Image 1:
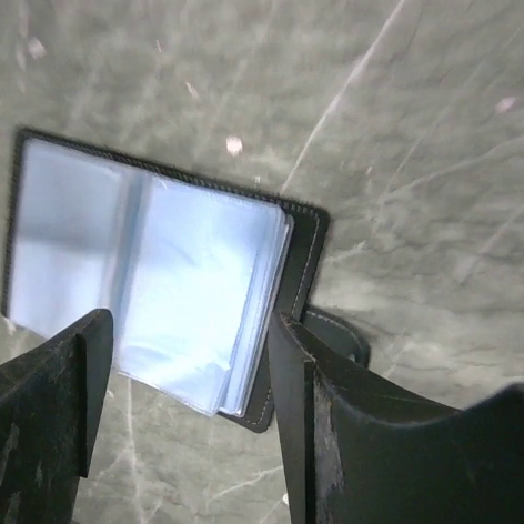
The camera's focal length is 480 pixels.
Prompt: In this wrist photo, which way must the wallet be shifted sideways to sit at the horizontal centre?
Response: Right.

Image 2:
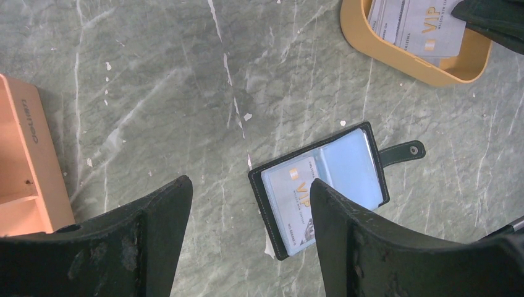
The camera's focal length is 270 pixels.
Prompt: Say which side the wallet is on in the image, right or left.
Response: Right.

